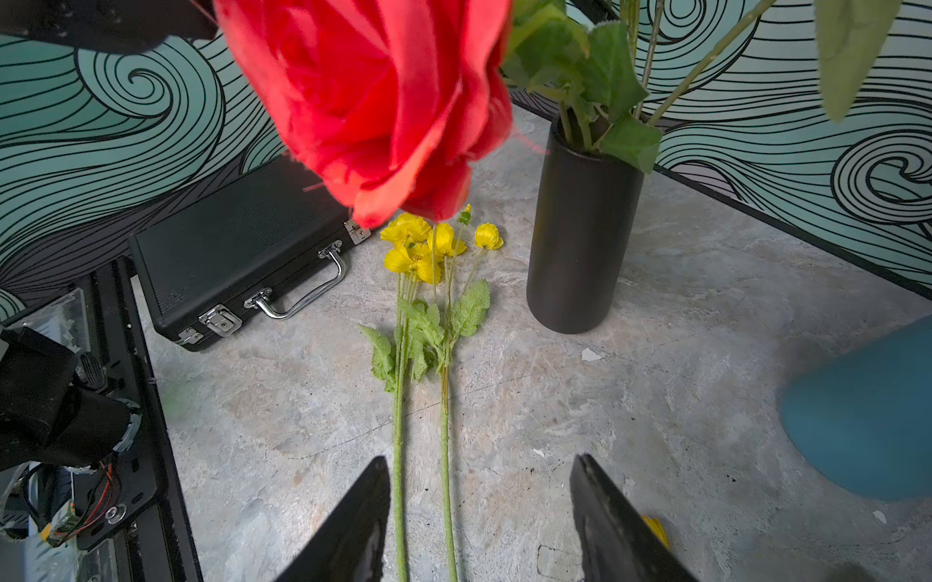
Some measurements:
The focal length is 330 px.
Operator: Suppose the image were accidentally flipped horizontally. Would the shiny metal handle @ (257,301) then show up to the left or right of the black vase @ (590,186)? Format: JSON
Robot: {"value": "right"}
Operator: Does a band rising from the image's bottom edge touch the black vase @ (590,186) before it touches the shiny metal handle @ (257,301)? Format: JSON
Robot: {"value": "no"}
Operator: To make the shiny metal handle @ (257,301) as far from the camera as the black vase @ (590,186), which way would the shiny metal handle @ (257,301) need to move, toward the camera or away from the camera? Format: JSON
Robot: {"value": "toward the camera"}
Operator: When rendering a z-buffer whose values increase with distance from the camera, which has the smaller value, the black vase @ (590,186) or the shiny metal handle @ (257,301)? Format: JSON
Robot: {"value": "the black vase"}
Operator: Suppose the image is mirrored across its horizontal midline. Is the shiny metal handle @ (257,301) then left or right of centre? Format: JSON
Robot: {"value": "left"}
Operator: Was the camera aimed too far left to have the black case @ (247,239) centred? Format: JSON
Robot: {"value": "no"}
